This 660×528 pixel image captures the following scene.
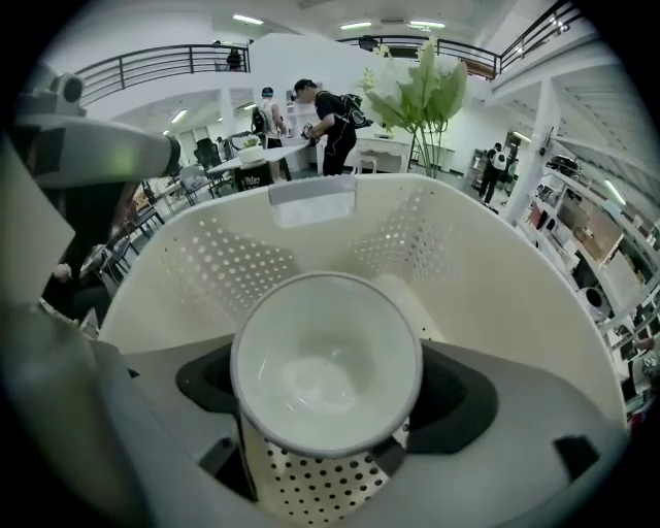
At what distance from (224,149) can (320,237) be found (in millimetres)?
4060

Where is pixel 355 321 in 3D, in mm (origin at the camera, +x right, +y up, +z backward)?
(16, -38, -95)

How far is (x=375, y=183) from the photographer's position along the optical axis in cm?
12.4

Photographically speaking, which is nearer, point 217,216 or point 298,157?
point 217,216

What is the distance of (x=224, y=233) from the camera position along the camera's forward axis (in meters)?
0.112

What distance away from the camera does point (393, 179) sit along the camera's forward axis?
126 millimetres

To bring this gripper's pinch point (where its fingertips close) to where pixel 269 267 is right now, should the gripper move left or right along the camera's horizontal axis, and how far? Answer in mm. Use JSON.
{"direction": "left", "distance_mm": 54}

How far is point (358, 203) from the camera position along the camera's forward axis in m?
0.133

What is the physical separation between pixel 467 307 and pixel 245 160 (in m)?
0.516

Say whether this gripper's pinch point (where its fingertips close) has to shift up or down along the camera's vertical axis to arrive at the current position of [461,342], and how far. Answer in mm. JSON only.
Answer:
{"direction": "down", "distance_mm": 34}

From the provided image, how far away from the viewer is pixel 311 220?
13.2 centimetres

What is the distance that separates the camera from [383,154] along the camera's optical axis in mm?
2503

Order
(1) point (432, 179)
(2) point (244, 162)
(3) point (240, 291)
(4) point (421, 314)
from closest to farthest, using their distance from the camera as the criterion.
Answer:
(1) point (432, 179)
(3) point (240, 291)
(4) point (421, 314)
(2) point (244, 162)

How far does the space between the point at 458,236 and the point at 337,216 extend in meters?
0.115

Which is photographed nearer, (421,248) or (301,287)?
(301,287)

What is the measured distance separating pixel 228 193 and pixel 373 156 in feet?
9.697

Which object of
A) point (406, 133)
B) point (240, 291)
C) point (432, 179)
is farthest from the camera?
point (406, 133)

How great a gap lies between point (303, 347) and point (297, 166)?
3.811 meters

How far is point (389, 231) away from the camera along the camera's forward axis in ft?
0.532

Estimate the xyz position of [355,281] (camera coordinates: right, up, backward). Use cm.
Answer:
(1.6, -1.2, -9.5)

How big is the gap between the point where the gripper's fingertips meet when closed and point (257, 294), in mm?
100

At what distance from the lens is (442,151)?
3206 mm

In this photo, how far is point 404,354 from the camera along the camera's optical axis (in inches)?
2.94

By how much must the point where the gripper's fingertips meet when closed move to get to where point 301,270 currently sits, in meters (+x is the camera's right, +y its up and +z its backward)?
(-0.024, 0.044, -0.060)

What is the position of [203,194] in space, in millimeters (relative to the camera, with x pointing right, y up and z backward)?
(-2815, 1517, -2755)

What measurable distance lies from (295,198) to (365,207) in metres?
0.064

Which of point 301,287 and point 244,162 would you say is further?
point 244,162
